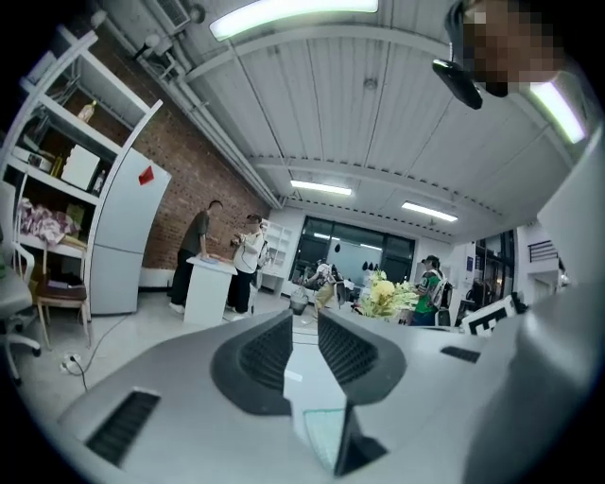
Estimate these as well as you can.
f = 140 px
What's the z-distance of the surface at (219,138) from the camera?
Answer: 175.7 cm.
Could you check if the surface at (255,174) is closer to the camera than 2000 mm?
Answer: Nope.
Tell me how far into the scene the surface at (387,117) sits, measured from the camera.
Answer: 122.2 cm.
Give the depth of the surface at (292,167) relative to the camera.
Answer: 247.9 cm.
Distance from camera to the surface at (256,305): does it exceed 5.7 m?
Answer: Nope.
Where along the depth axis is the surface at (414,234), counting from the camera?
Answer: 347.9 cm.
